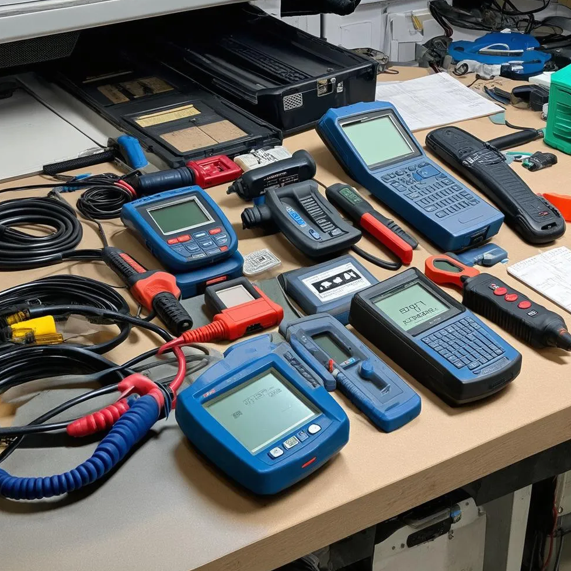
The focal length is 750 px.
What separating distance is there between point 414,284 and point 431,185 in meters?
0.25

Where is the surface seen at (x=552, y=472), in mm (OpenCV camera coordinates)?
(368, 257, 1031)

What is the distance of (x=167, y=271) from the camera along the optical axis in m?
0.99

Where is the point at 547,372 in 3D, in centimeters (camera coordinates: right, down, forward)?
(30, 10, 85)

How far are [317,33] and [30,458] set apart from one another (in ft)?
4.81

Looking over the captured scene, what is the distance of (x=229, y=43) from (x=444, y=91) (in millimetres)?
448

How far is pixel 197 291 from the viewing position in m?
0.97

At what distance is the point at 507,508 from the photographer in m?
1.08

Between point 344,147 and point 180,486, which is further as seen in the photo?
point 344,147

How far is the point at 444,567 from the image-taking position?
109 cm

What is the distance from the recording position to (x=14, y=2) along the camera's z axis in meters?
1.21

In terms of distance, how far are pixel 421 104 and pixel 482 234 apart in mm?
505

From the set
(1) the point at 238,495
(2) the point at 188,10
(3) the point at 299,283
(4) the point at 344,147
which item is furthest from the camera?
(2) the point at 188,10

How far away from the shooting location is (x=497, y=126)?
1390 mm

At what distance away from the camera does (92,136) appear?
4.40ft

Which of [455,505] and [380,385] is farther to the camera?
[455,505]

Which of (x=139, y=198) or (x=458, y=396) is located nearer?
(x=458, y=396)

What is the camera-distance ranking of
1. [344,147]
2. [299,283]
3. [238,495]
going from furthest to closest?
[344,147]
[299,283]
[238,495]

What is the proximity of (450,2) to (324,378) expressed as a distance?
153cm

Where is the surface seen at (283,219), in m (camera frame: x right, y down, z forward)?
(0.00, -0.09, 1.04)

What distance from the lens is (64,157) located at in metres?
1.28

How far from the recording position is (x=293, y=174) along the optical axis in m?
1.15

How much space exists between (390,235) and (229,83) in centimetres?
53
